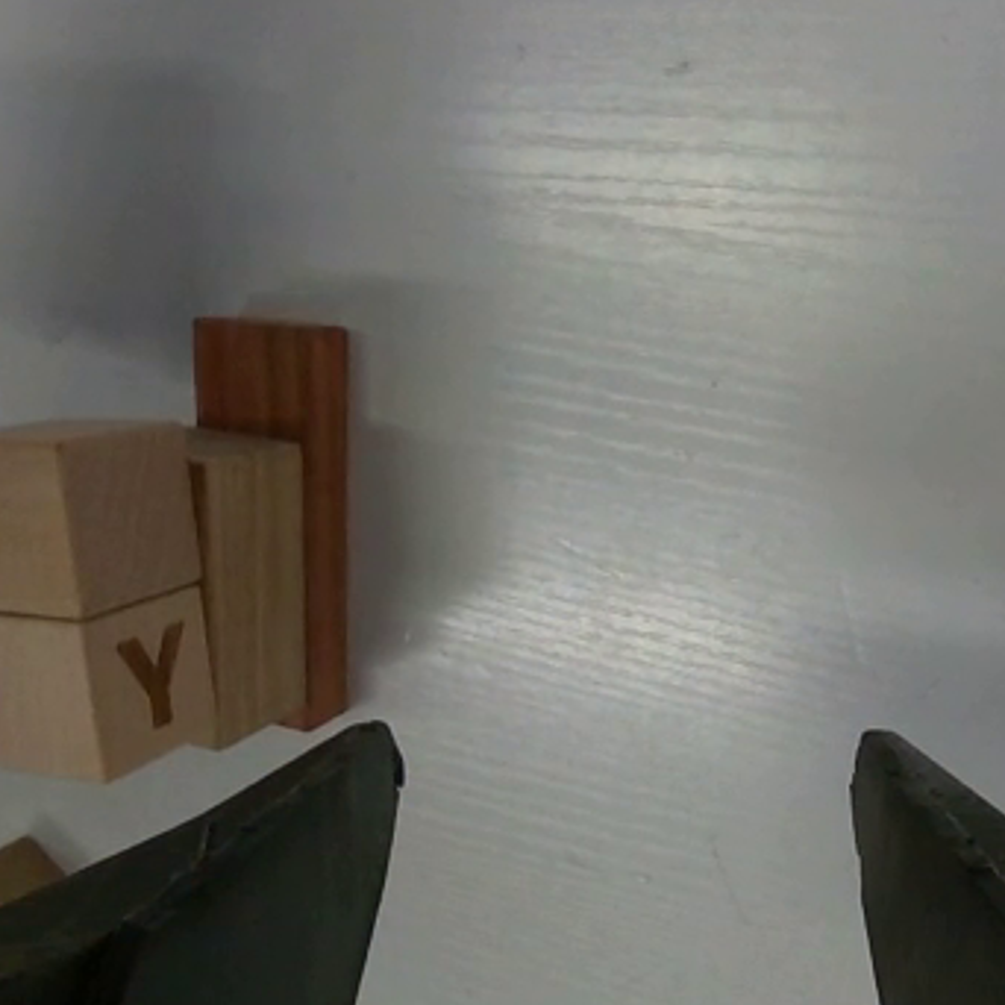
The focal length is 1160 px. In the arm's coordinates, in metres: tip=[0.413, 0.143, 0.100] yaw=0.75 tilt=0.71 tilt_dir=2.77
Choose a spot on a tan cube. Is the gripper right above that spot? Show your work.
Tan cube: pixel (66, 515)
Going straight down, the gripper lands at: (793, 606)
Offset right in the picture ~ -0.101 m
Offset up in the picture ~ 0.025 m
Picture right, in the arm's axes = (cos(yaw), sin(yaw)) = (cos(0.75), sin(0.75)) = (0.732, 0.682)
Picture up, in the arm's axes = (-sin(yaw), cos(yaw)) = (-0.682, 0.732)
Move = offset right * picture right + offset up * picture up = -0.101 * (0.732, 0.682) + 0.025 * (-0.682, 0.732) = (-0.091, -0.051) m
New position = tip + move = (0.413, 0.143) + (-0.091, -0.051) = (0.322, 0.092) m
Distance to move = sqrt((-0.091)**2 + (-0.051)**2) = 0.104 m
Lined up (within 0.02 m)? 0.104 >= 0.02, so no
